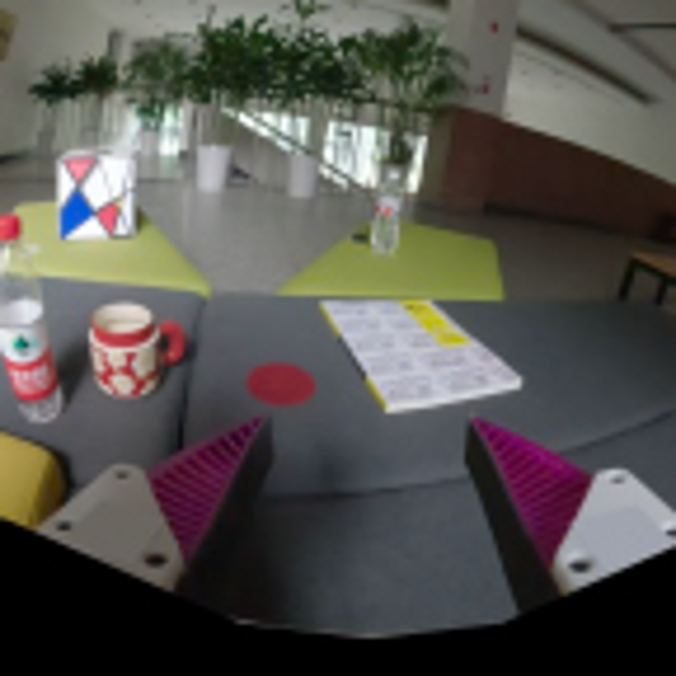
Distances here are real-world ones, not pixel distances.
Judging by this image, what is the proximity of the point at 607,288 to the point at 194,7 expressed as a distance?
7613mm

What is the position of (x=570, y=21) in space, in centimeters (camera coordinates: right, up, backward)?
(310.4, 412.4, -357.5)

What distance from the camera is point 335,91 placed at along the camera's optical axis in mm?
3346

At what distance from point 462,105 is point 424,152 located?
78.1 centimetres

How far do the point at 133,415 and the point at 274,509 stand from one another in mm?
198

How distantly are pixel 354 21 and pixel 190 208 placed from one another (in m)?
5.05

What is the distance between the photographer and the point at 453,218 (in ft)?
13.10

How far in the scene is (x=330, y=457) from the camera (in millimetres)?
435

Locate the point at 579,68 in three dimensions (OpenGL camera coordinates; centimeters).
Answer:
(419.4, 452.8, -503.8)

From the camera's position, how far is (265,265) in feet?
6.88

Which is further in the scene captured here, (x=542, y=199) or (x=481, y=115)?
(x=542, y=199)

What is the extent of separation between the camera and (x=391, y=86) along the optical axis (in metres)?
3.54

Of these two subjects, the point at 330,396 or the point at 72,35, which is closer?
the point at 330,396

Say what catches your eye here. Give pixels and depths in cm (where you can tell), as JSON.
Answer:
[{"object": "red mug", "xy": [129, 345], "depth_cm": 42.0}, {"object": "table", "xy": [316, 448], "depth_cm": 44.5}, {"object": "bottle", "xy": [25, 354]}]

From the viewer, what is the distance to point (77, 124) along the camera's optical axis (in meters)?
4.71

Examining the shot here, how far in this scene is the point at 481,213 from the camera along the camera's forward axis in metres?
4.50

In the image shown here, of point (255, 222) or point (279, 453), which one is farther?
point (255, 222)

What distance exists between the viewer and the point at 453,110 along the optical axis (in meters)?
3.79
